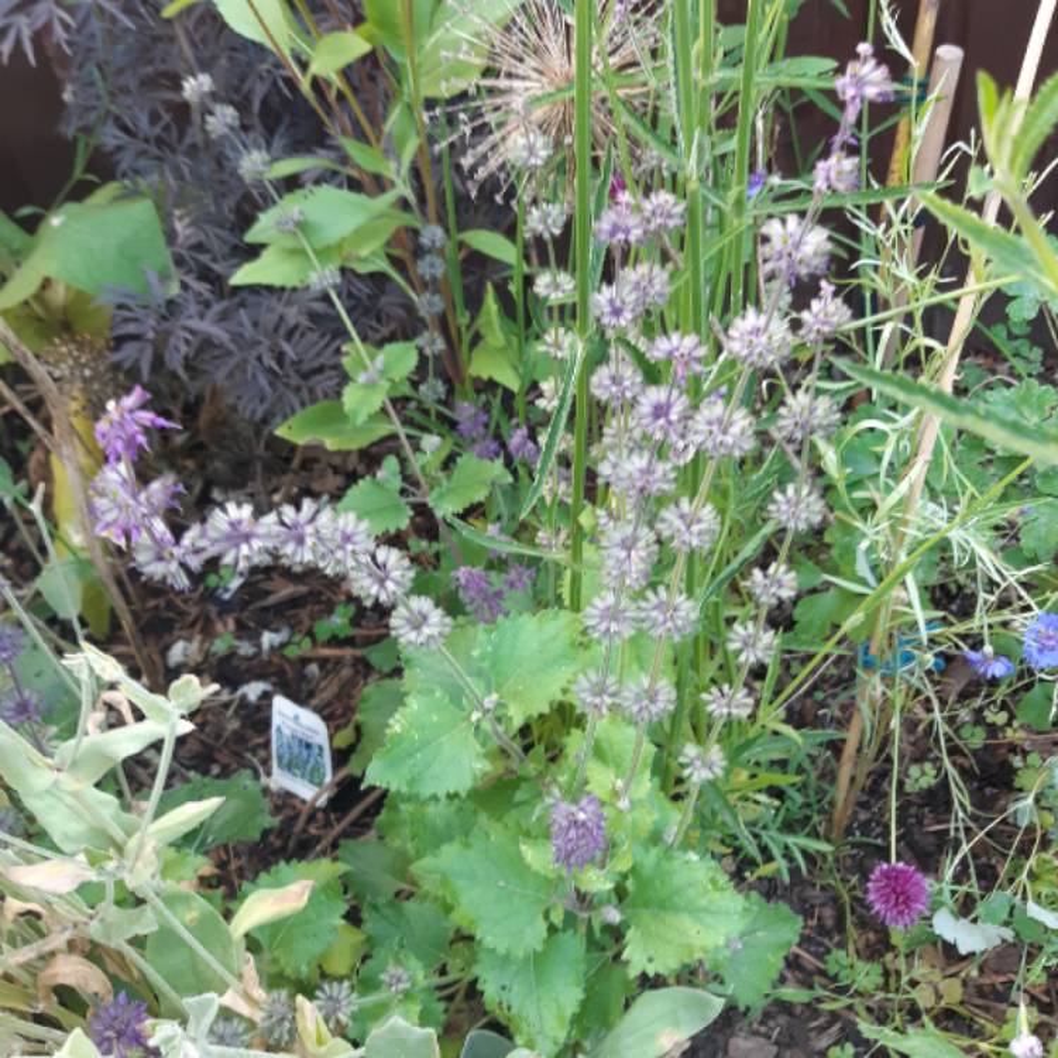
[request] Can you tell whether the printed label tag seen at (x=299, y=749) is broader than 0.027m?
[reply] yes
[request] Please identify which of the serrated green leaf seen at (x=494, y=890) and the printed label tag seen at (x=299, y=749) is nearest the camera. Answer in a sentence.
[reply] Looking at the serrated green leaf seen at (x=494, y=890) and the printed label tag seen at (x=299, y=749), what sits nearer the lens is the serrated green leaf.
